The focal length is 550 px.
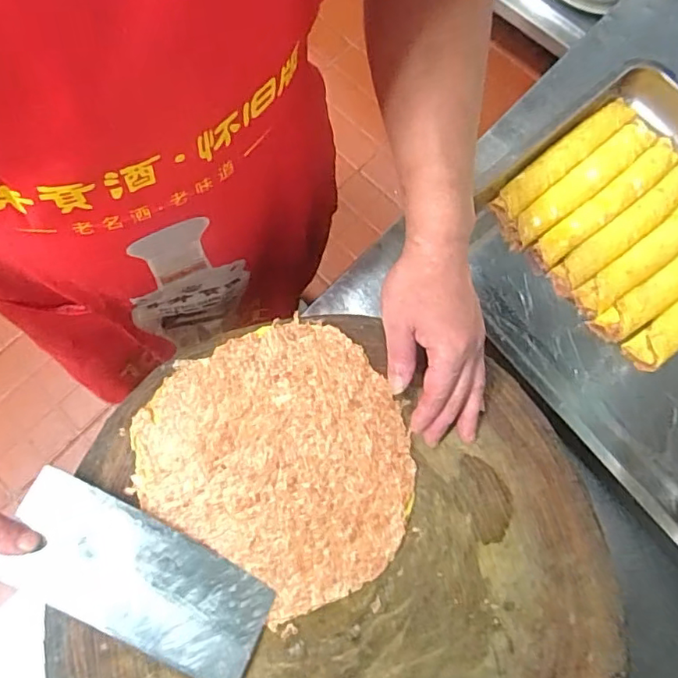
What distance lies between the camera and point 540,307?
625mm

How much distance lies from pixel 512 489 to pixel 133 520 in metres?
0.311

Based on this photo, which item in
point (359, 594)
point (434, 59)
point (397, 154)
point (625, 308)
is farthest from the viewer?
point (625, 308)

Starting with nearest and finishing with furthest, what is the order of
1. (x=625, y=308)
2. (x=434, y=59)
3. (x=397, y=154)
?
1. (x=434, y=59)
2. (x=397, y=154)
3. (x=625, y=308)

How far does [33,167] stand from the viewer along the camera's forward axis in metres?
0.257

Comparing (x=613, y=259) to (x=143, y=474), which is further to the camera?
(x=613, y=259)

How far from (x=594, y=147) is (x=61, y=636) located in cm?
71.2

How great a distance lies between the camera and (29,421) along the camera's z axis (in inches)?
51.18

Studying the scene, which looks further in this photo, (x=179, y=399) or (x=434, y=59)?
(x=179, y=399)

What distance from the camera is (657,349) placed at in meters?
0.612

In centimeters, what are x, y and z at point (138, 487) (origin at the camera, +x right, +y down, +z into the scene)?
(-16.6, 11.9, 45.3)

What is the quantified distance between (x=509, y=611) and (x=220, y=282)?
1.181 ft

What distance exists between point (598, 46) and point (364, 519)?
672 millimetres

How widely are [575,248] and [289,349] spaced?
35.4 cm

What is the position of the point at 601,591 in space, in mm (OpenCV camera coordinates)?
(208, 199, 486)

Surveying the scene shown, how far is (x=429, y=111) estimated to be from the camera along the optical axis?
39.5 cm

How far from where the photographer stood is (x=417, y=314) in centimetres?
41.9

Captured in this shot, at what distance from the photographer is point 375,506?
47.1cm

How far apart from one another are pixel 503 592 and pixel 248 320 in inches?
18.80

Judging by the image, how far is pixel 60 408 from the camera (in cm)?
131.8

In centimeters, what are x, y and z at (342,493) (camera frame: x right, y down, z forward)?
(0.0, 12.3, 46.7)

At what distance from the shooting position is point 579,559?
1.601 feet
